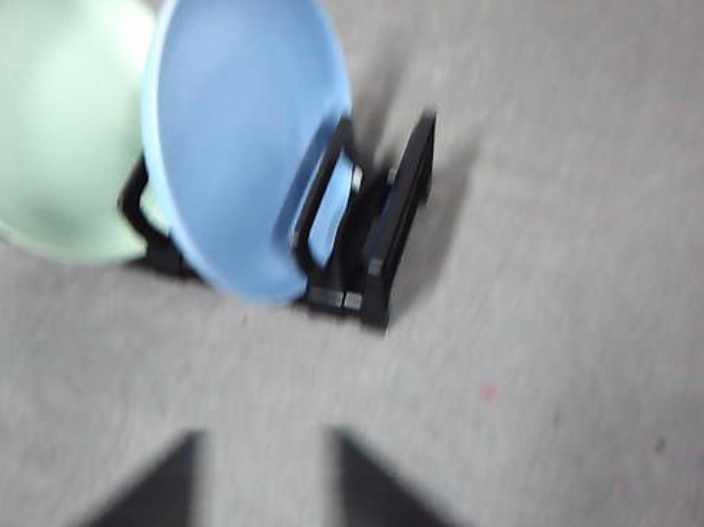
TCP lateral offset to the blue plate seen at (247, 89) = left by 1.0 centimeters
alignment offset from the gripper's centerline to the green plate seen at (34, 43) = left by 15.1 centimeters and up by 7.2 centimeters
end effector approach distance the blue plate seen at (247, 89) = 29.4 centimeters
